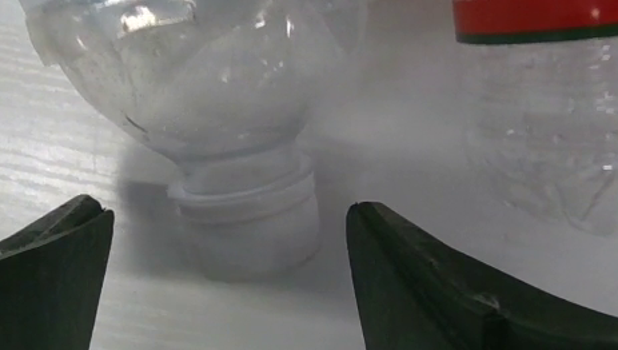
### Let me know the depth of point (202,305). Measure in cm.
roughly 16.8 cm

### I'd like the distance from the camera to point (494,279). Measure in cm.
roughly 9.6 cm

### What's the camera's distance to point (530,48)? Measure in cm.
roughly 10.0 cm

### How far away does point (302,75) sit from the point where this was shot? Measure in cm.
roughly 10.3 cm

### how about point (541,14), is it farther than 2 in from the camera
yes

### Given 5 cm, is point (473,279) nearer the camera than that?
no

